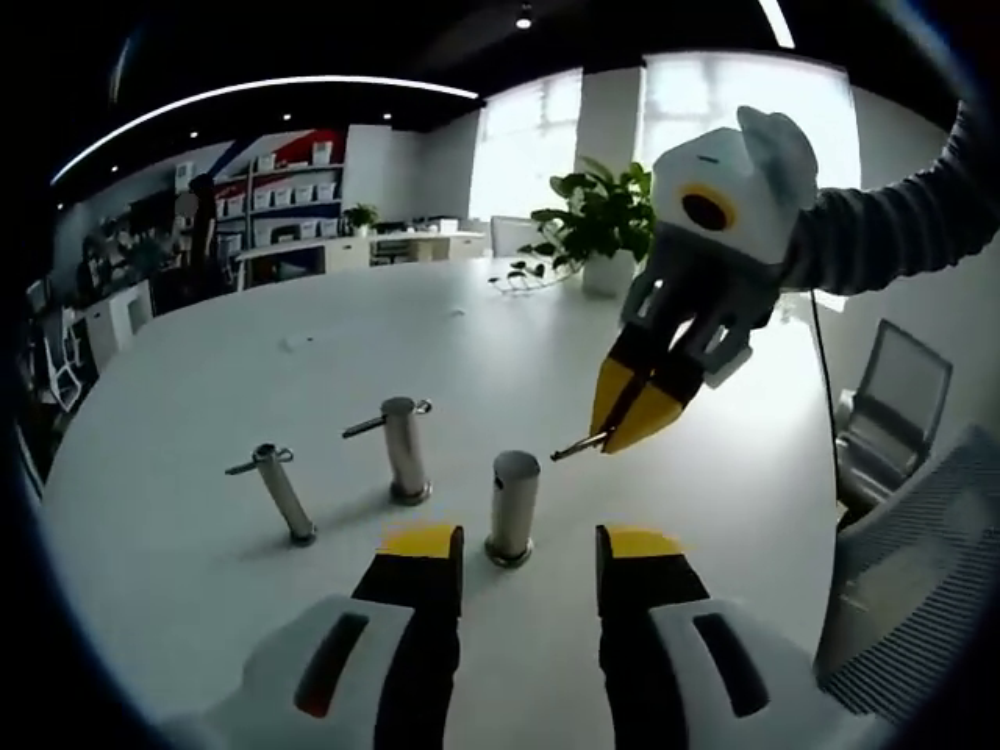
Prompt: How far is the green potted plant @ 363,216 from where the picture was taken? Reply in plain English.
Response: Around 263.1 cm.

